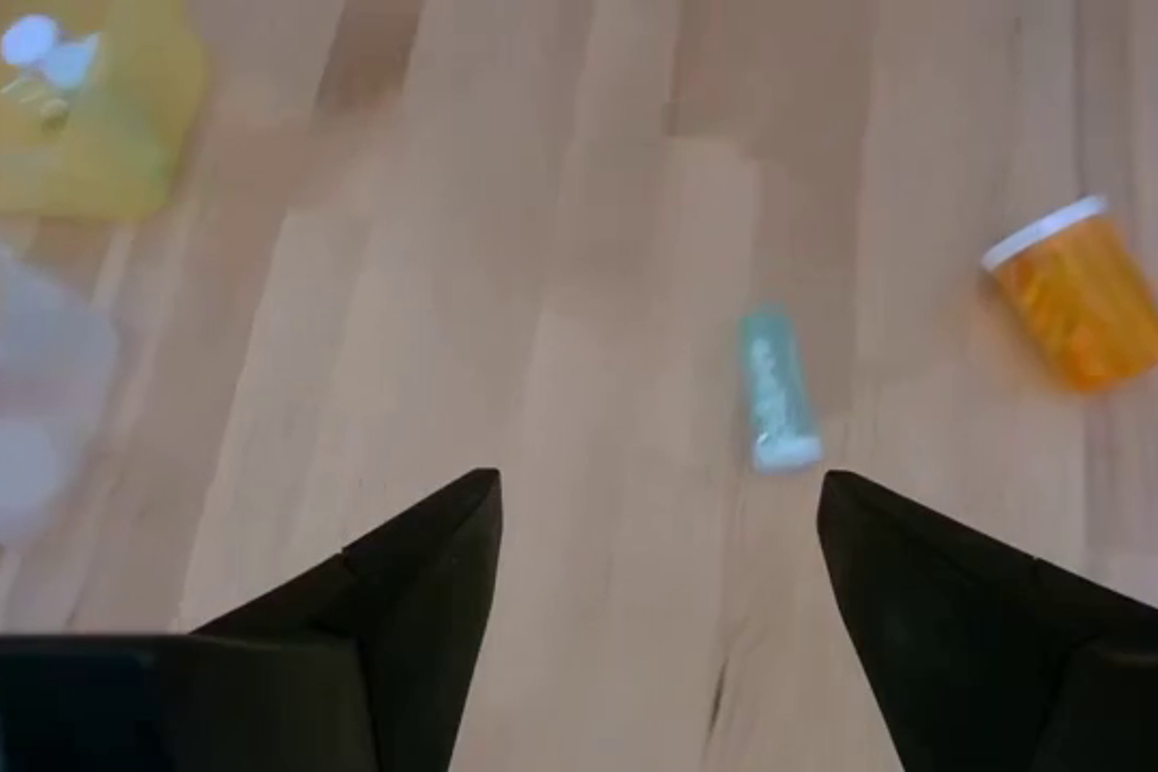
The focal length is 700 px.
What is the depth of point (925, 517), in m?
0.09
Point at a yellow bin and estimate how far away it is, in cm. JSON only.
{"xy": [121, 129], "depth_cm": 33.0}
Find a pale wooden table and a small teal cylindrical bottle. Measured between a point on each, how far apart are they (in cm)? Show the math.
Pale wooden table: at (442, 281), depth ~ 33.4 cm
Small teal cylindrical bottle: at (773, 387), depth ~ 28.7 cm
Gap in the image plane ~ 15.5 cm
Depth gap = 33.4 - 28.7 = 4.7 cm
Distance = sqrt(gap in the image plane**2 + depth gap**2) = sqrt(15.5**2 + 4.7**2) = 16.2 cm
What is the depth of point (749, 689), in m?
0.27
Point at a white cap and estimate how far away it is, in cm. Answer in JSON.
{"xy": [1047, 232], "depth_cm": 26.4}
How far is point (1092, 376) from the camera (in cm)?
27.2
